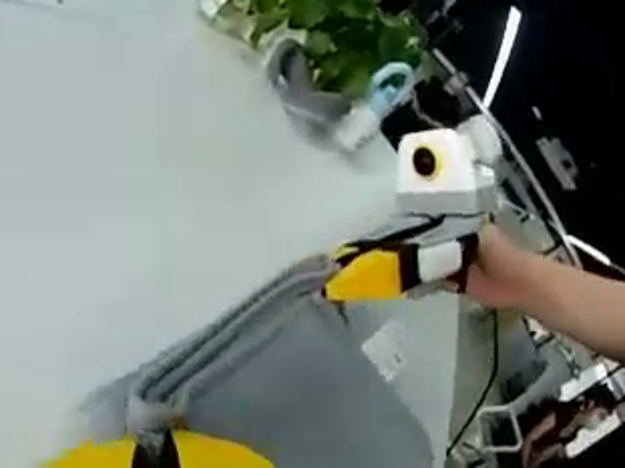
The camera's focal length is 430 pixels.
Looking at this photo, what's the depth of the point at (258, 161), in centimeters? The depth is 42.2 cm.
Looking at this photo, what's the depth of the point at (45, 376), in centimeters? The depth is 12.5 cm.
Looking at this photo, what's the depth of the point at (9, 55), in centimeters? The depth is 20.9 cm.
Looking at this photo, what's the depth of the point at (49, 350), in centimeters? The depth is 13.2 cm.
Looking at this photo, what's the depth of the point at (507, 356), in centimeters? The depth is 476.2 cm.
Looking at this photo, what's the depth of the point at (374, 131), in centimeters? The depth is 80.7 cm.
